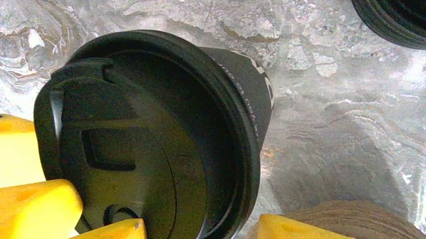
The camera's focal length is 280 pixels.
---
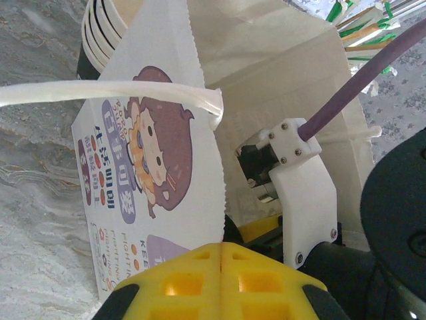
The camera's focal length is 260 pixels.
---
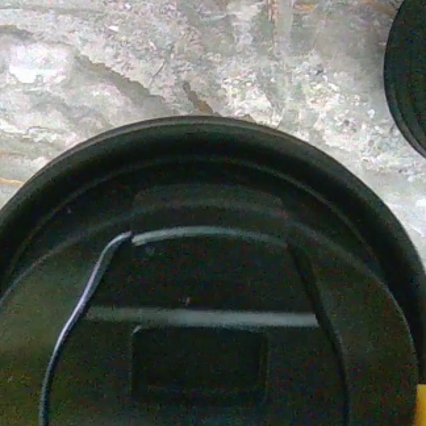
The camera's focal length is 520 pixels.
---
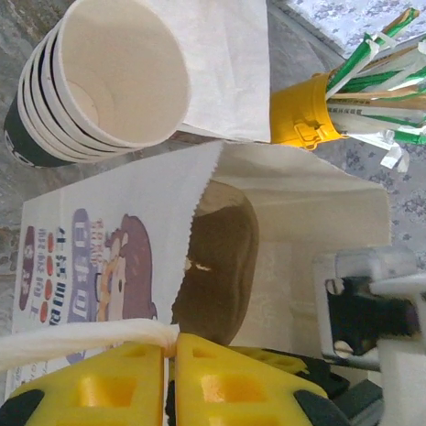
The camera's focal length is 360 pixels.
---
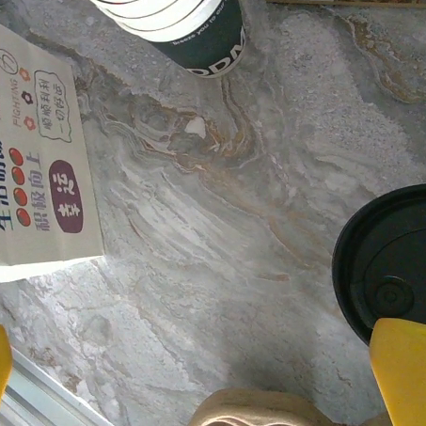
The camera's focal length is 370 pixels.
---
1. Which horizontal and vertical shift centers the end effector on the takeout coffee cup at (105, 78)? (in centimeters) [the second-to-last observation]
Left by 4.8 cm / up by 5.1 cm
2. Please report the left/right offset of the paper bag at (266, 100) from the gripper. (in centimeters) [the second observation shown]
Right by 4.2 cm
